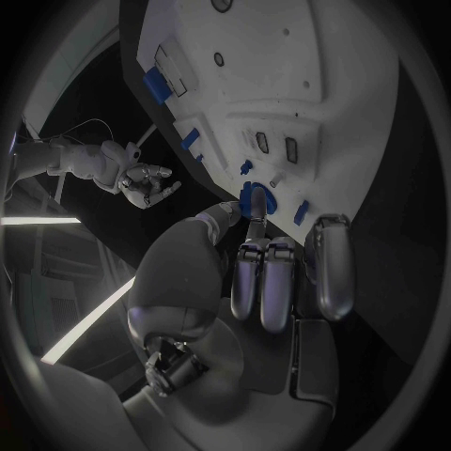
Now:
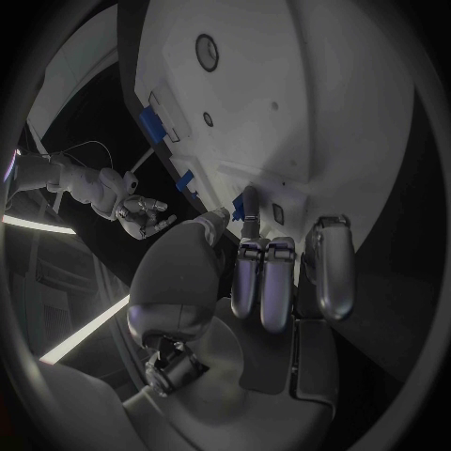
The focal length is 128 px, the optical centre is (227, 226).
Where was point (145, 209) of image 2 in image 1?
[148, 177]
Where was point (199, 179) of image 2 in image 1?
[205, 136]
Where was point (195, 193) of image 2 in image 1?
[200, 156]
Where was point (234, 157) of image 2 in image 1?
[245, 94]
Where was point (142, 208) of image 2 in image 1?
[146, 175]
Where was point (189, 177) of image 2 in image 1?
[194, 136]
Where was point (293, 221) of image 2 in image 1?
[307, 155]
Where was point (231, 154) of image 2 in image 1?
[242, 92]
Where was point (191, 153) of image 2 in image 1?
[197, 110]
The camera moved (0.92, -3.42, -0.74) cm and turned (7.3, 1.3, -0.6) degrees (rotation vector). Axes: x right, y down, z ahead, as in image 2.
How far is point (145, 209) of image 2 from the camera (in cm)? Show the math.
In image 1: (148, 177)
Lens distortion: too large to triangulate
Depth by eye ≈ 31.8 cm
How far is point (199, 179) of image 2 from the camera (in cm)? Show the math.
In image 1: (205, 136)
Lens distortion: too large to triangulate
Depth by eye ≈ 23.4 cm
